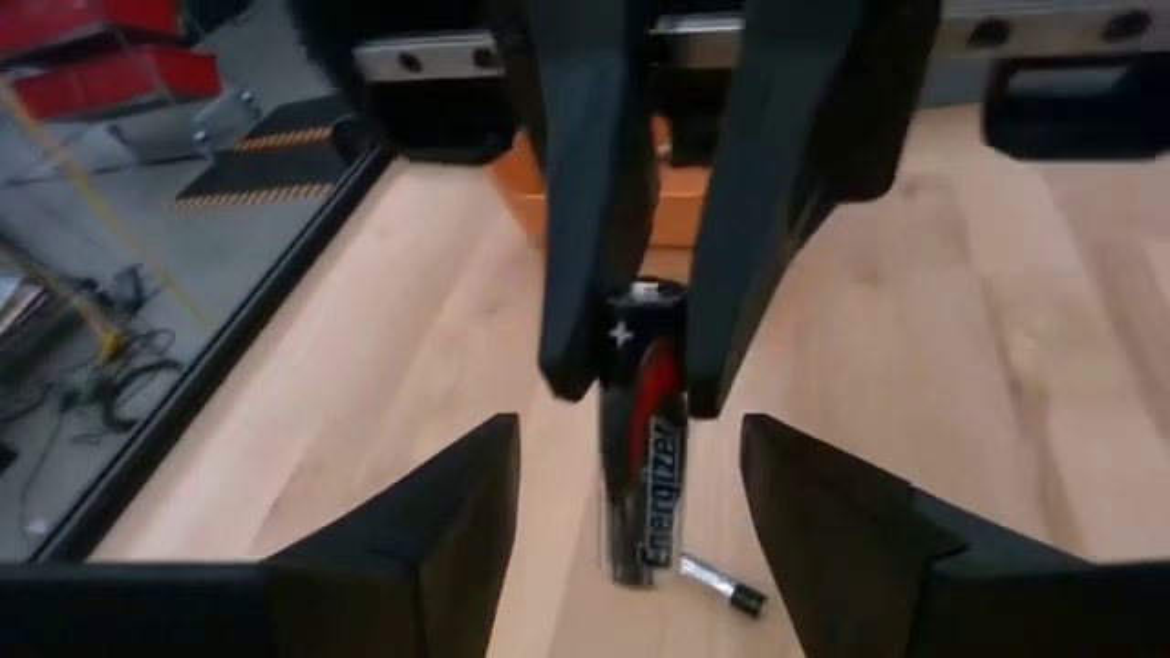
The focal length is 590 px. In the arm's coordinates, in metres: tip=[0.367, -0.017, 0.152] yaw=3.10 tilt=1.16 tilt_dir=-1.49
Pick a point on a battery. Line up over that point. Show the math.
Battery: pixel (642, 448)
Spot straight below the gripper: (644, 438)
Error right in the image ~ 0.001 m
Error up in the image ~ -0.010 m
Image right, in the arm's axes = (cos(yaw), sin(yaw)) = (cos(3.10), sin(3.10)) = (-0.999, 0.042)
Image up, in the arm's axes = (-sin(yaw), cos(yaw)) = (-0.042, -0.999)
Move = error right * image right + error up * image up = 0.001 * (-0.999, 0.042) + (-0.010) * (-0.042, -0.999) = (-0.001, 0.010) m
New position = tip + move = (0.367, -0.017) + (-0.001, 0.010) = (0.366, -0.007) m
Length of the move = sqrt((-0.001)**2 + 0.010**2) = 0.010 m
Lined up to begin with (within 0.02 m)? 0.010 < 0.02, so yes
